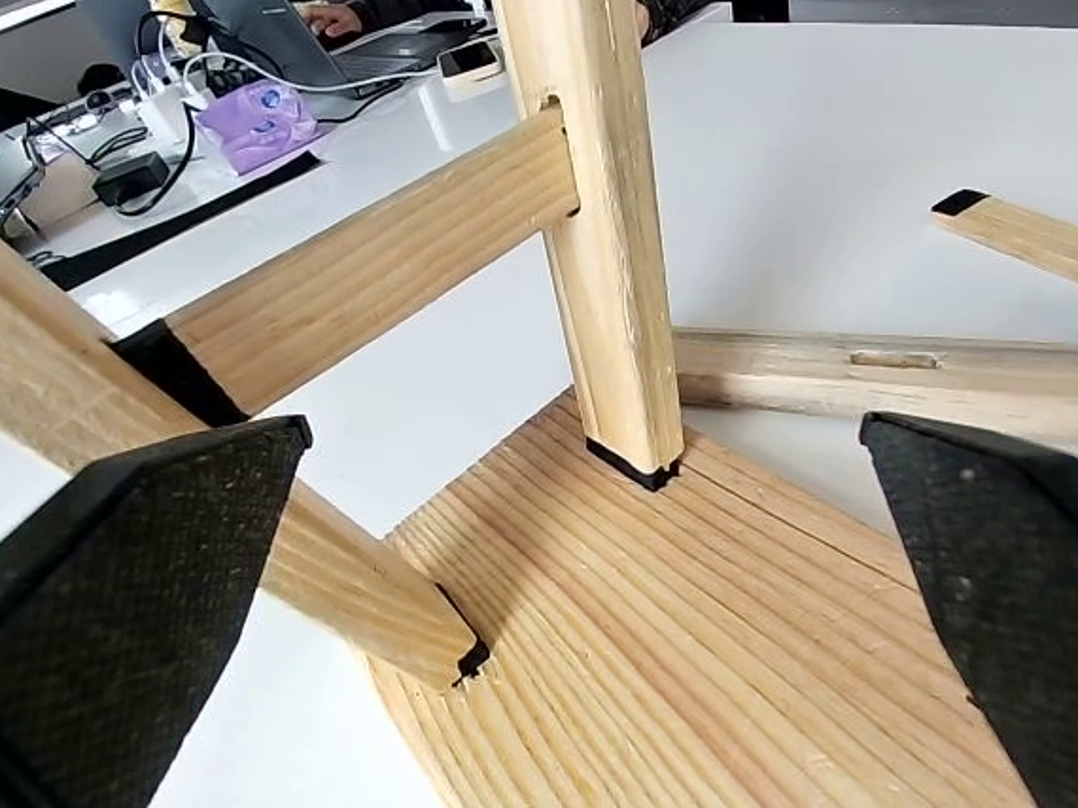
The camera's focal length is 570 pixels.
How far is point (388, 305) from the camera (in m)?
0.135
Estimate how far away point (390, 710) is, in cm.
17.0
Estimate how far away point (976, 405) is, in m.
0.197
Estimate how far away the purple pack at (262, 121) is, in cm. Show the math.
Actual span: about 10.9 cm
Endpoints: (218, 143), (301, 102)
Apparent span = sqrt((301 - 218)^2 + (143 - 102)^2) = 93 px
Distance from the camera = focal length * actual span / apparent span = 570 * 10.9 / 93 = 66.8 cm
